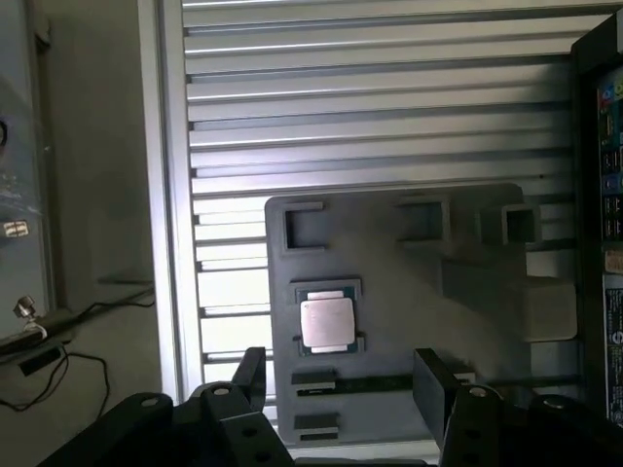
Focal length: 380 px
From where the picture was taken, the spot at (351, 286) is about 12 inches away.
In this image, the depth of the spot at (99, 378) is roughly 46 inches.
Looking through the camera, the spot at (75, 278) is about 45 inches away.
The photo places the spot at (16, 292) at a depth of 41 inches.
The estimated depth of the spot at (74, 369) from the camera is 46 inches.
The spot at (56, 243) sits 45 inches from the camera.
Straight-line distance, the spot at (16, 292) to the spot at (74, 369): 12 inches.
